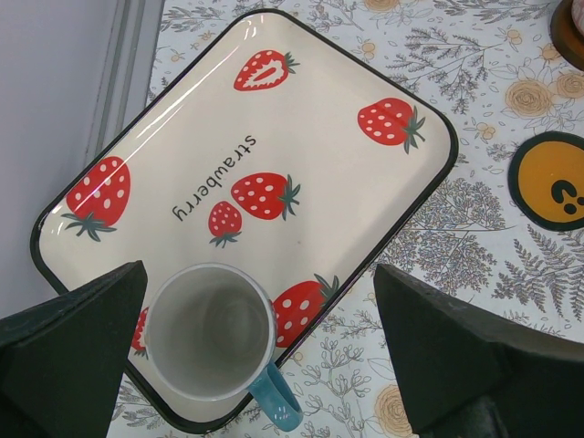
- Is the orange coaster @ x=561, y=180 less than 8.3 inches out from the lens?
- no
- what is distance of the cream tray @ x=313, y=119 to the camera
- 15.2 inches
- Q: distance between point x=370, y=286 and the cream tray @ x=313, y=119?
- 6.6 inches
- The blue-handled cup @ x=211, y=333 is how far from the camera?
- 12.9 inches
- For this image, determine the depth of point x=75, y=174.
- 16.5 inches
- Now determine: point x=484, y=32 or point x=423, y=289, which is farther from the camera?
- point x=484, y=32
